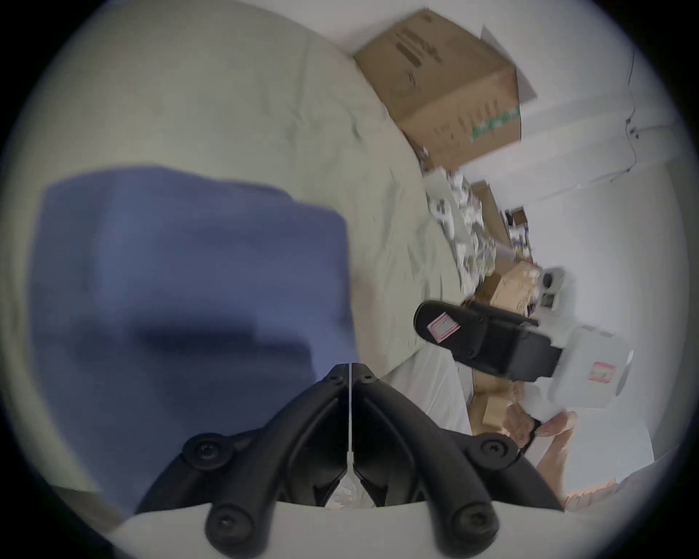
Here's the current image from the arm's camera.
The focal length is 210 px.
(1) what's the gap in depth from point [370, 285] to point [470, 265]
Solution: around 14.8 in
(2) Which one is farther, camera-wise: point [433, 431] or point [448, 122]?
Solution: point [448, 122]
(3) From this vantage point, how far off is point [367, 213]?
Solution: around 10.5 in
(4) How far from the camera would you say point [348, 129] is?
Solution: around 11.7 in
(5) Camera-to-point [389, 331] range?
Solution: around 9.6 in
